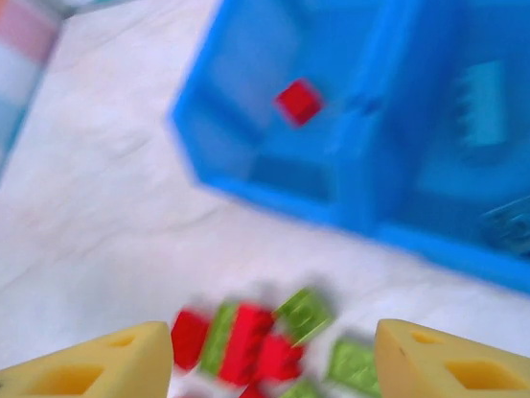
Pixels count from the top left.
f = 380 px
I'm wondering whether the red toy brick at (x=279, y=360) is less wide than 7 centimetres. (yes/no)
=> yes
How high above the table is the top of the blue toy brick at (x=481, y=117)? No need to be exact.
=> 3 centimetres
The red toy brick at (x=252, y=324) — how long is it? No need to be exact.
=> 6 centimetres
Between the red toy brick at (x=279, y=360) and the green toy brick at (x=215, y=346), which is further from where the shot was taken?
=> the green toy brick
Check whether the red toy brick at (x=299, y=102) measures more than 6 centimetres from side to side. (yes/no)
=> no
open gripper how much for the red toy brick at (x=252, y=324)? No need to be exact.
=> 3 centimetres
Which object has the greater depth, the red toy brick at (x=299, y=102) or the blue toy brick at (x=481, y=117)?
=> the red toy brick
